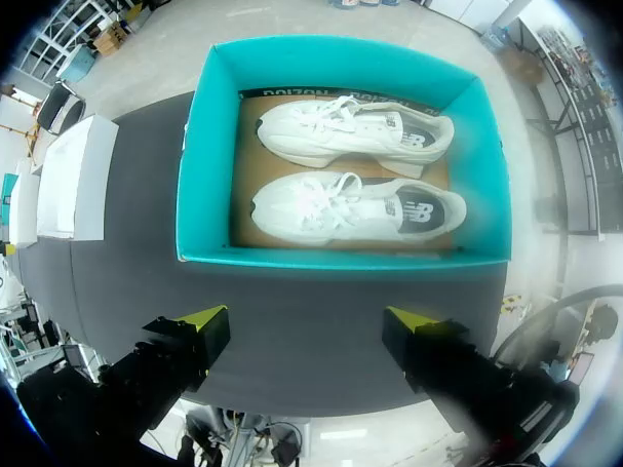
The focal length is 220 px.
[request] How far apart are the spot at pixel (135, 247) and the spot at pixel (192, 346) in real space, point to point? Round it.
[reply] 42 cm
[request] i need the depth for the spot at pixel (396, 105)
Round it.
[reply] 25 cm
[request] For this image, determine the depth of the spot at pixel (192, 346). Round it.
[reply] 7 cm
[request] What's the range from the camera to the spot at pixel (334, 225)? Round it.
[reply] 25 cm
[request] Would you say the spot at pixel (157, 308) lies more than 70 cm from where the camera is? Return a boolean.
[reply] false
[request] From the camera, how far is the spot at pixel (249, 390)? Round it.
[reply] 35 cm
